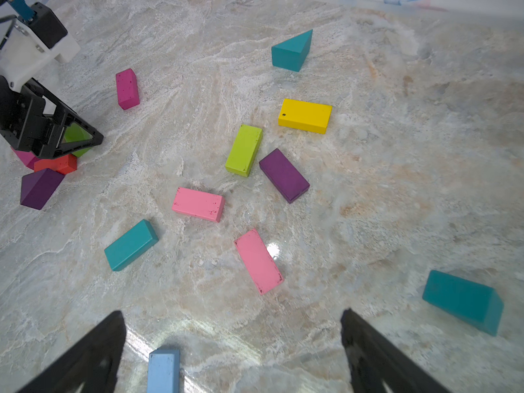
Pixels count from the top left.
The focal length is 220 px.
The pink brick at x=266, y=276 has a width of 2.8 cm.
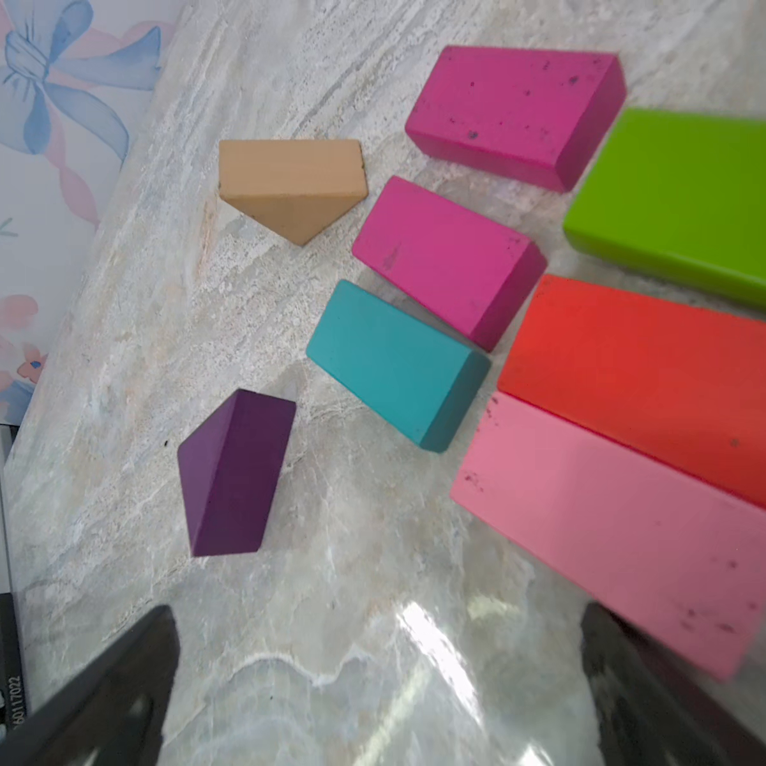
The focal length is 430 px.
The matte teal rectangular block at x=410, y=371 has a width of 2.9 cm.
